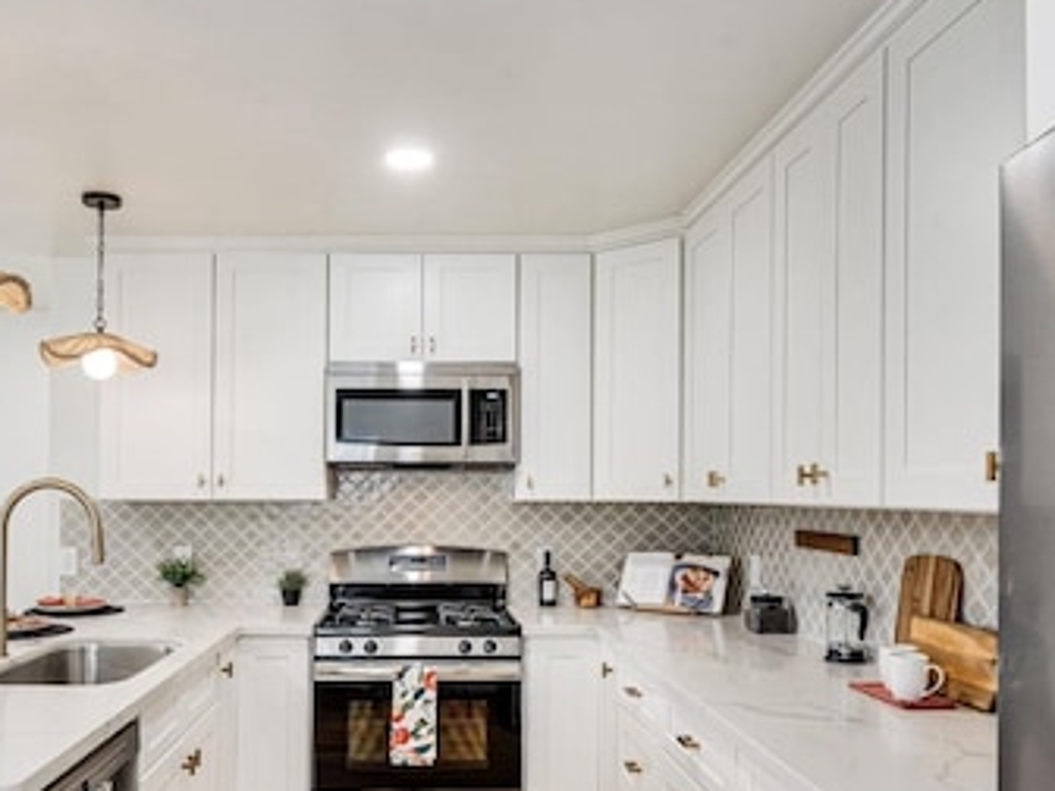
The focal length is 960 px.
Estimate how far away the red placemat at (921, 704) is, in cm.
214.6
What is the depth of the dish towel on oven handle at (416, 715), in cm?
346.7
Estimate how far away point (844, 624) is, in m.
2.75
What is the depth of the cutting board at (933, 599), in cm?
240.2
